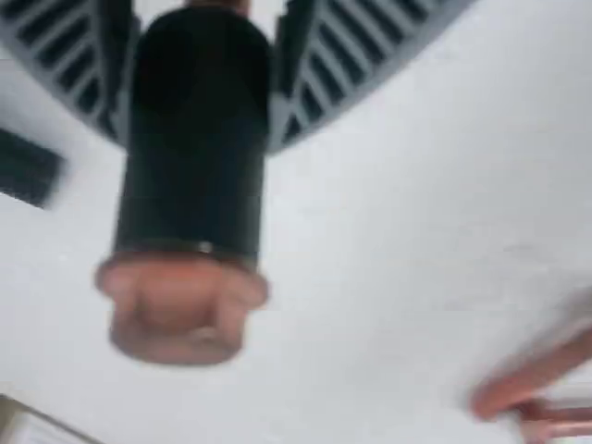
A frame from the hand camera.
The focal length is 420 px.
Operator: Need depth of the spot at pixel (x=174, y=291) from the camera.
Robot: 9.5 cm
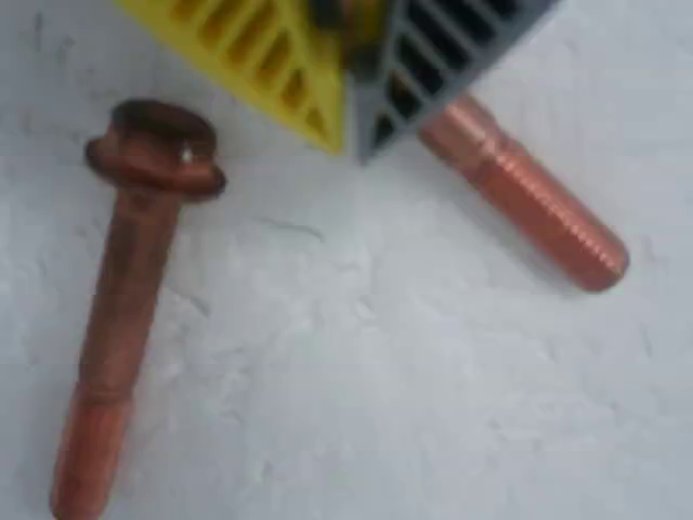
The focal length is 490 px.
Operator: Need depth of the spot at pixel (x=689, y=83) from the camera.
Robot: 11.8 cm
